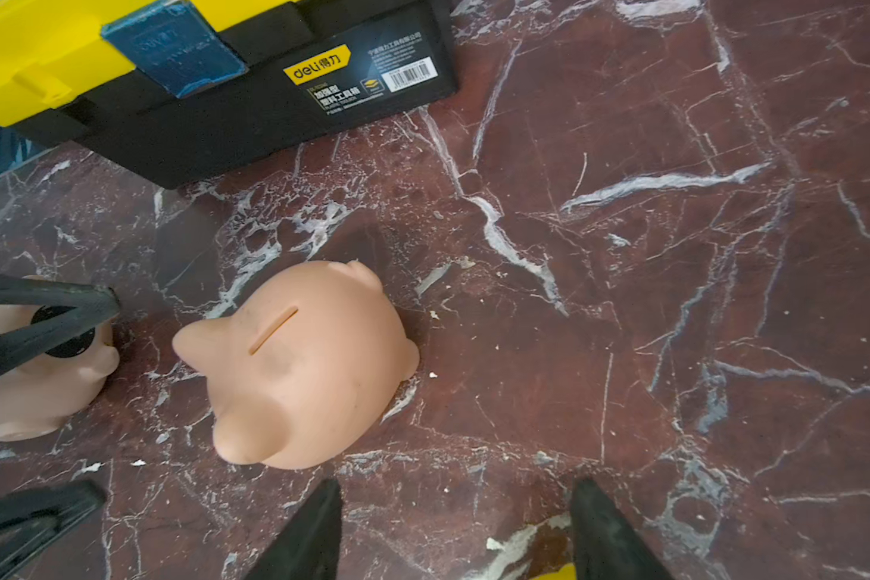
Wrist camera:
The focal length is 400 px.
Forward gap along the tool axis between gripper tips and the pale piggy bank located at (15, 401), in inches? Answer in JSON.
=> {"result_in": 6.4}
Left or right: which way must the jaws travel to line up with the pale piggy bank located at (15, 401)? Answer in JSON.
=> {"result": "left"}
